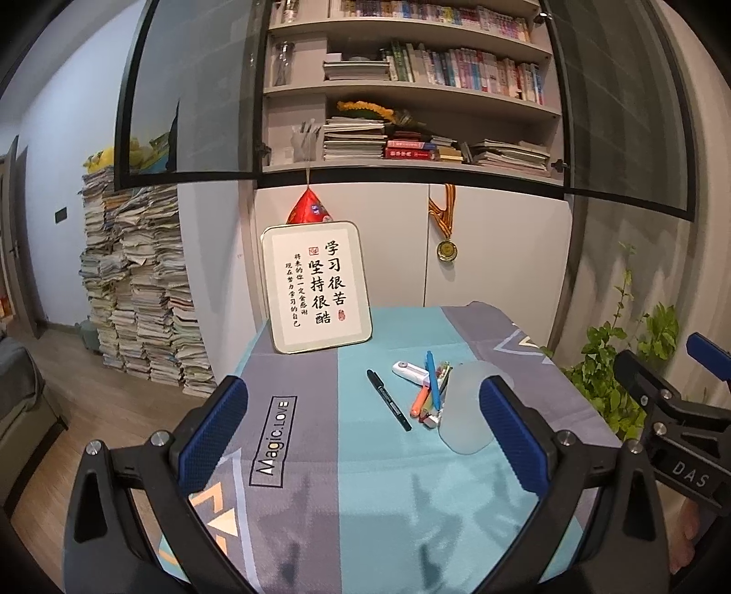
black marker (x, y)	[391, 405]
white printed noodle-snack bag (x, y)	can't see any white printed noodle-snack bag
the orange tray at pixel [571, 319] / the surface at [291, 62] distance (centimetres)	orange tray not visible
distance camera to the surface at [383, 265] (centimetres)	82.8
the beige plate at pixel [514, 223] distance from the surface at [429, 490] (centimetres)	no beige plate in this image
framed calligraphy sign position in the image	[318, 286]
